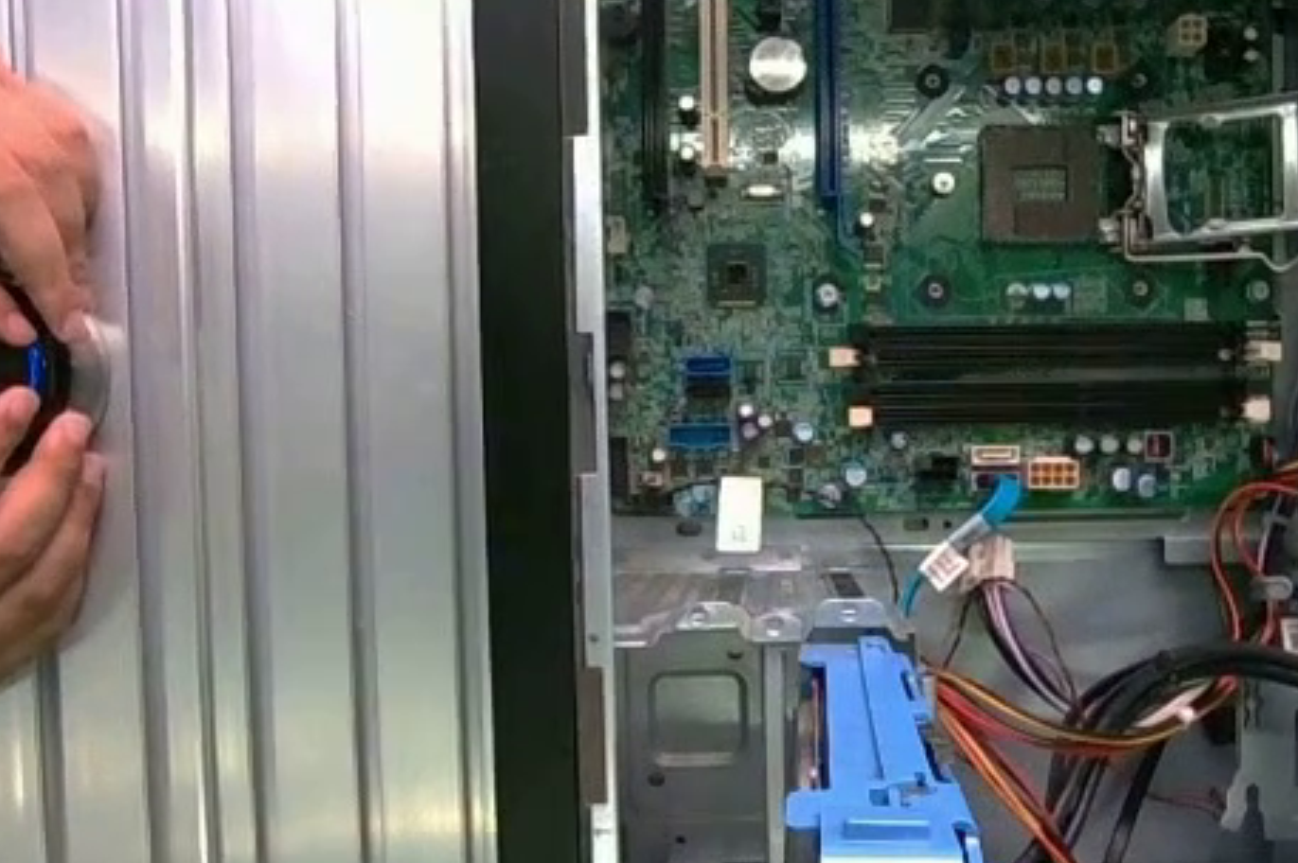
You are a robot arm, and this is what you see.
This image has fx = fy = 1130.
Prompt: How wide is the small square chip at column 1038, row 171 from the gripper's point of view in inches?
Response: 1.7

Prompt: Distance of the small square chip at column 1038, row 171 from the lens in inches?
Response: 15.9

